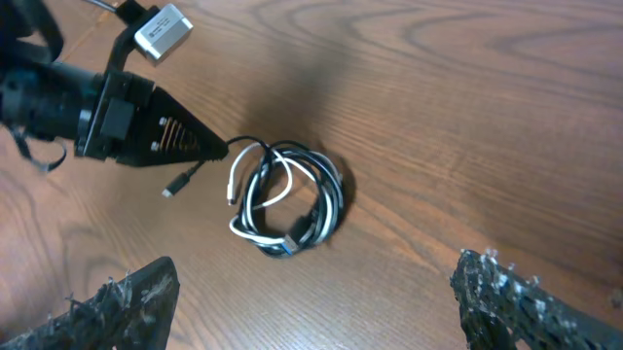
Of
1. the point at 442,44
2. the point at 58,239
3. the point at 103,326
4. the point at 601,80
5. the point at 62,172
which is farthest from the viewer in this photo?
the point at 62,172

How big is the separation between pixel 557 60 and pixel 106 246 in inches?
22.18

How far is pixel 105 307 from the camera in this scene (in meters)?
0.066

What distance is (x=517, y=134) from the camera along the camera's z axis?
0.281 m

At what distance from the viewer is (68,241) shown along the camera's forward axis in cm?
45.9

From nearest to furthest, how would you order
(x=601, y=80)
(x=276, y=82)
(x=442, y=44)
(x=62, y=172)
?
1. (x=601, y=80)
2. (x=442, y=44)
3. (x=276, y=82)
4. (x=62, y=172)

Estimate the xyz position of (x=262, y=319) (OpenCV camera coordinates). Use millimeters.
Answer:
(-43, 137, 295)

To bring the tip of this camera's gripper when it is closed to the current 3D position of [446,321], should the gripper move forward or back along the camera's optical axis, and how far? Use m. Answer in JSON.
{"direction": "forward", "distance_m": 0.144}

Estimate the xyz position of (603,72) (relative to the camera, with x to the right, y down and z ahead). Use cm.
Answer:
(26.0, -8.9, 27.7)

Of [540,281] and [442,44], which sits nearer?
[540,281]

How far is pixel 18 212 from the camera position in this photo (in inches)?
21.60

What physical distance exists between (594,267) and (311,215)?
0.723 ft

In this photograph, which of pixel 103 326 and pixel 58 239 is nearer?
pixel 103 326

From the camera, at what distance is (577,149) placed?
10.11 inches

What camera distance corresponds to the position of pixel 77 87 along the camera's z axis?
0.222 m

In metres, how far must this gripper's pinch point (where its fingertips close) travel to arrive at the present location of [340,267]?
0.203

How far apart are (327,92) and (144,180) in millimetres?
289

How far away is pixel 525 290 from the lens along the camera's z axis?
69 mm

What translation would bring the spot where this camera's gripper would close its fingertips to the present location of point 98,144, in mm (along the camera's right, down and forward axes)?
(-148, -55, 126)

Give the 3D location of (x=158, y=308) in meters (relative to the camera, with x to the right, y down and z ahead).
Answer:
(-0.040, 0.036, 0.084)

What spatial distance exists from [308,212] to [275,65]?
0.783ft

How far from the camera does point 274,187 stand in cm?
35.9

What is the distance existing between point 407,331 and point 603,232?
6.25 inches

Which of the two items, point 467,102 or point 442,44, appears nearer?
point 467,102

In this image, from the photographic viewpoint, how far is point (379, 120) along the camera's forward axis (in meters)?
0.345

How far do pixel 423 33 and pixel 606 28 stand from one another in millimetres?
166

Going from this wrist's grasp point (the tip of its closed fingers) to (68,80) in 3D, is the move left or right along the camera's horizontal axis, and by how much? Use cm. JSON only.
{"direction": "left", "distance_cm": 17.0}
